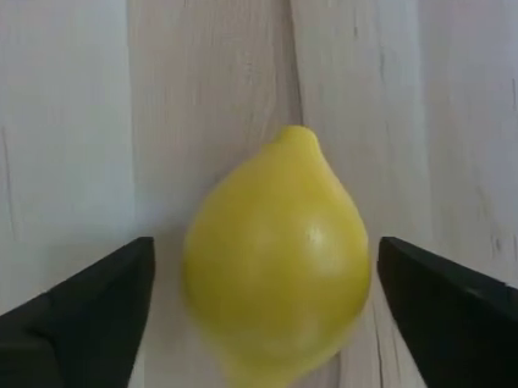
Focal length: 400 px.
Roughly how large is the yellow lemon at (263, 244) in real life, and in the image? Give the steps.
Actual size ≈ 4.9 cm
Endpoints: (226, 178), (329, 361)
Apparent size = √((329 − 226)² + (361 − 178)²) = 210 px
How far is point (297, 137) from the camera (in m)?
0.096
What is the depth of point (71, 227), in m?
0.119
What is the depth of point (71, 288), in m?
0.076
